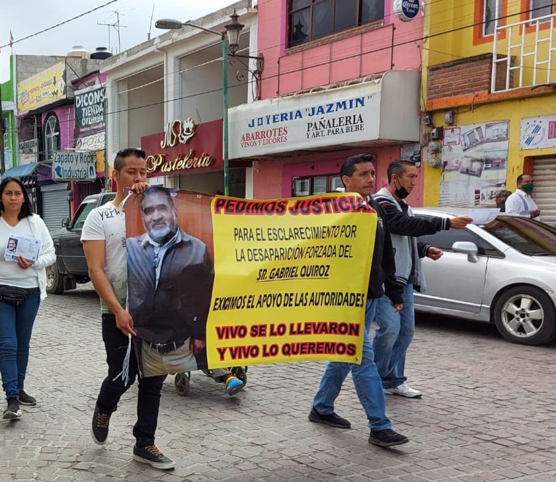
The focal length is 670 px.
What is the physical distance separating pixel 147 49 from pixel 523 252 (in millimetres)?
17191

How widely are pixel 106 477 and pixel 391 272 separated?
2100 millimetres

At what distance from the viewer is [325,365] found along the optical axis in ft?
21.2

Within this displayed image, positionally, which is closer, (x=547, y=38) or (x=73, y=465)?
(x=73, y=465)

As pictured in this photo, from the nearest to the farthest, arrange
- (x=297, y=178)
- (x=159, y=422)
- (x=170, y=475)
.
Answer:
(x=170, y=475), (x=159, y=422), (x=297, y=178)

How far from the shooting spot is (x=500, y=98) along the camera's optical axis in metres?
11.2

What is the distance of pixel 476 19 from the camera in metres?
12.6

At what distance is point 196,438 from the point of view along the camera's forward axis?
13.8 feet

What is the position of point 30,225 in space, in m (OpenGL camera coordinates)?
(-1.78, 0.11, -4.84)

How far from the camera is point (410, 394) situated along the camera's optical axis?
5142mm

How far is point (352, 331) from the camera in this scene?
3.84m

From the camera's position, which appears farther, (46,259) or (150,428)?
(46,259)

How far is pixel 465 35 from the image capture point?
42.6 feet

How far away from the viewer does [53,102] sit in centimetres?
2727

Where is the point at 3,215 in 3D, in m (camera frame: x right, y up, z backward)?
(-1.95, 0.18, -4.79)

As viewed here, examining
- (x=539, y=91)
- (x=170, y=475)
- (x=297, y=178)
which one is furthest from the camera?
(x=297, y=178)

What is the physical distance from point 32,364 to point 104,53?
2515 cm

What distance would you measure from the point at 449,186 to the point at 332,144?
2802 mm

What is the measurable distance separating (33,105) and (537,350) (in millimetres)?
26656

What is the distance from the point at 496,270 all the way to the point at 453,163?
5.41m

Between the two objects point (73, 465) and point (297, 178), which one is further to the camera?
point (297, 178)

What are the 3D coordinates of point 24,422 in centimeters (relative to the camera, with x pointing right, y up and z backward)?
(-171, -122, -451)

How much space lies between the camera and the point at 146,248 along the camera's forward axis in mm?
3424
